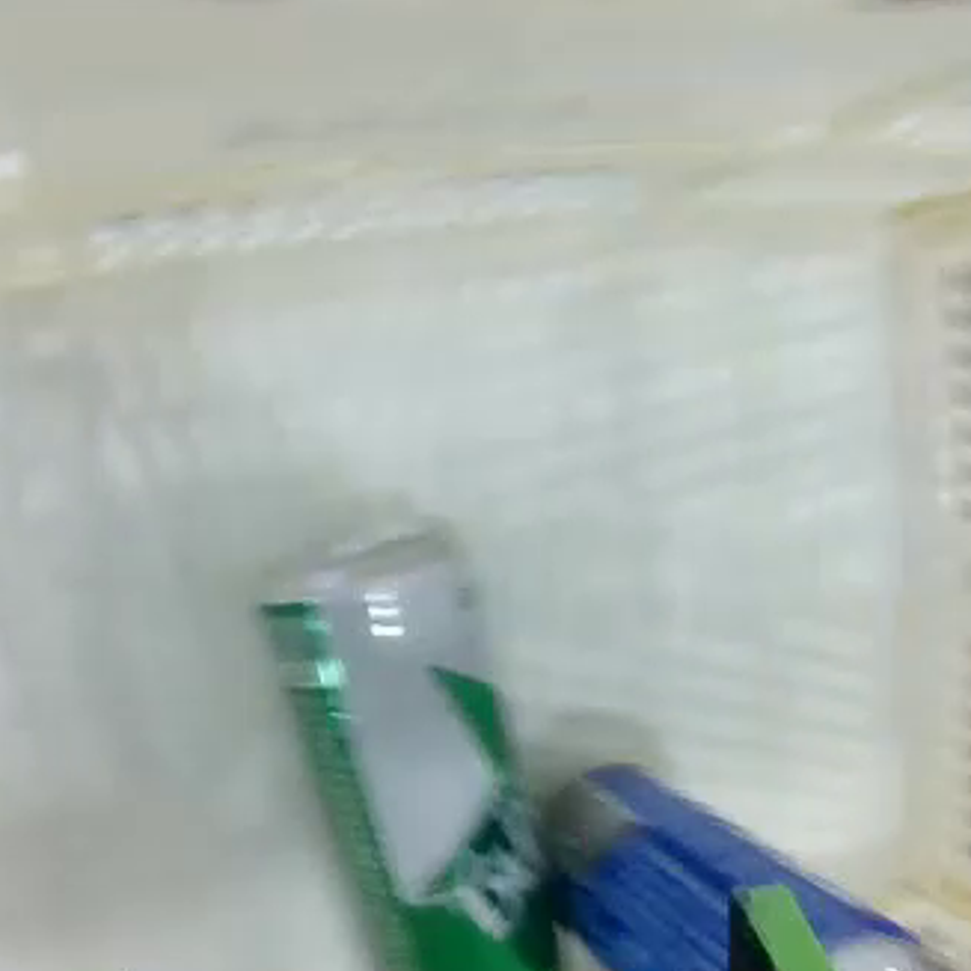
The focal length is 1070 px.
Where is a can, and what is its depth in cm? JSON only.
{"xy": [375, 631], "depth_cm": 24.4}
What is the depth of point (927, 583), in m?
0.324
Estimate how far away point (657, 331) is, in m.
0.289
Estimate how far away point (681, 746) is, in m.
0.319
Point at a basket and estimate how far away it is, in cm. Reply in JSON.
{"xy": [850, 351], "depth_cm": 30.5}
